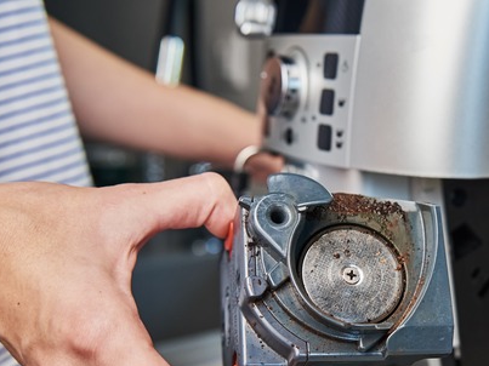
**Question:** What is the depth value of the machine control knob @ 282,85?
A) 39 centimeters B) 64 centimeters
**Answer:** B

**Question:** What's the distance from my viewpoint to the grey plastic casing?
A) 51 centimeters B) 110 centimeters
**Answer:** A

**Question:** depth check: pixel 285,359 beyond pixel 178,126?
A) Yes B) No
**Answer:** B

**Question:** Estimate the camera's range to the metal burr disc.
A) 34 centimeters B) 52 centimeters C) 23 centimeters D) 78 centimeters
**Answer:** B

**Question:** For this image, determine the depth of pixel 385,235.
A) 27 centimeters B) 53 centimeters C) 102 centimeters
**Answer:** B

